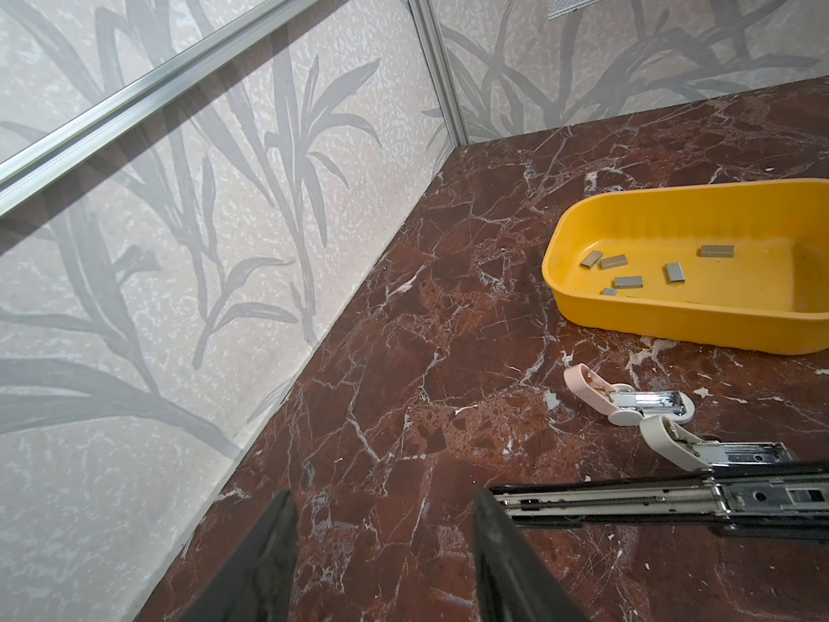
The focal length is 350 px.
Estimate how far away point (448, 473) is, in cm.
36.7
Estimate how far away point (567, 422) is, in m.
0.348
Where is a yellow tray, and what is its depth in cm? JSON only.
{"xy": [694, 322], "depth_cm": 31.3}
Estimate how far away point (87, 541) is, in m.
0.415
